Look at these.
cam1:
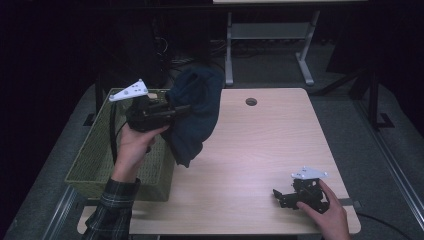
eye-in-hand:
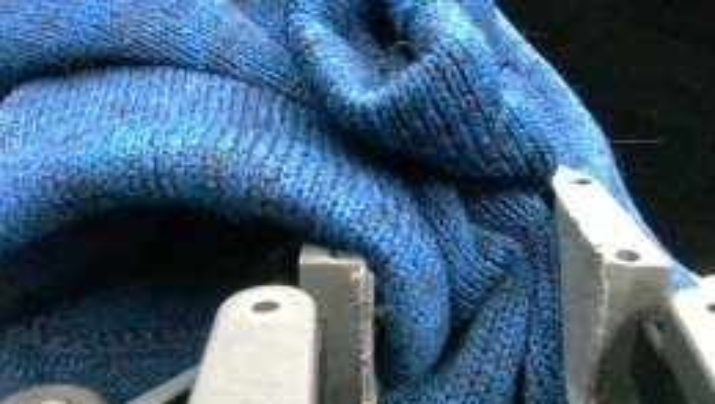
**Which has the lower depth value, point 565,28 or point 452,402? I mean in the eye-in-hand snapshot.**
Point 452,402.

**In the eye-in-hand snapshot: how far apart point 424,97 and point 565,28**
Around 145.6 centimeters.

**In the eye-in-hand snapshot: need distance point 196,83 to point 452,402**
Around 6.0 centimeters.

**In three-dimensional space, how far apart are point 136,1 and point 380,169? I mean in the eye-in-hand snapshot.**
Around 4.5 centimeters.

